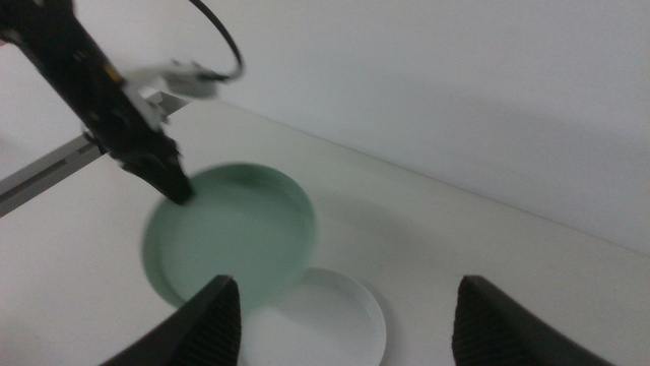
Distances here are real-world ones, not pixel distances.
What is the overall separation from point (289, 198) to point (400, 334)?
0.675 ft

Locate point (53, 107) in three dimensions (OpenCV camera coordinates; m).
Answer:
(-0.549, -0.161, 0.955)

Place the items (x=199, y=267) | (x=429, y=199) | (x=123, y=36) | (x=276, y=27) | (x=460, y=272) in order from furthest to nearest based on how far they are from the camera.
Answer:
1. (x=123, y=36)
2. (x=276, y=27)
3. (x=429, y=199)
4. (x=460, y=272)
5. (x=199, y=267)

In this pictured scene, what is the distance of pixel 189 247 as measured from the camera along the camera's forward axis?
48.3cm

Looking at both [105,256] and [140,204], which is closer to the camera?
[105,256]

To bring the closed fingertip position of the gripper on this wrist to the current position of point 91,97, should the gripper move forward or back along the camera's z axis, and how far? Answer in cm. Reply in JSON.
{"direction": "forward", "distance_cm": 28.6}

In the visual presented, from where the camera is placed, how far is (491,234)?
651 millimetres

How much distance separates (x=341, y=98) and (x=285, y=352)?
42.1 centimetres

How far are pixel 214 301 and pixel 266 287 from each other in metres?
0.36

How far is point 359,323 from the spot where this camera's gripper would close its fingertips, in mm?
453

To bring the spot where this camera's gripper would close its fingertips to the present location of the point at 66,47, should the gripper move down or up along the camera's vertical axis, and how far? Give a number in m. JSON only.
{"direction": "up", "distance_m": 0.145}

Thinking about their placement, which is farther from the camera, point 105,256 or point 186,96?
point 105,256

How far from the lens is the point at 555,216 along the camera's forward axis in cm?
66.5

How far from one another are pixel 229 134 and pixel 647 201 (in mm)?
664

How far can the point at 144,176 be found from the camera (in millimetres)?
461

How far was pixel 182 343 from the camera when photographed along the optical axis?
82mm

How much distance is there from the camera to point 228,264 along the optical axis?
0.47 meters

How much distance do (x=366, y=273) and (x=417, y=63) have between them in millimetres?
303

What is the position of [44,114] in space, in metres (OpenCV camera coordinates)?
(-0.556, -0.144, 0.935)

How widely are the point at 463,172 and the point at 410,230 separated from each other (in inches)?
5.30

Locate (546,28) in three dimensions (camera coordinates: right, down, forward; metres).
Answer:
(0.264, -0.180, 0.533)

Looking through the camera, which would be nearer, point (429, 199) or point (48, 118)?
point (429, 199)

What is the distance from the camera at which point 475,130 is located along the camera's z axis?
25.95 inches

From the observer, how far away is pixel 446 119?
0.68 meters

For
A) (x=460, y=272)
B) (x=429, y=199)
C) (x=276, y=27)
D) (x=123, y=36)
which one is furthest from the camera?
(x=123, y=36)

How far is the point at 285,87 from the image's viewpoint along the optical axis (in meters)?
0.83

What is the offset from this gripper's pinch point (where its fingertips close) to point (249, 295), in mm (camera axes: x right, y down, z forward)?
(-74, 73, 321)
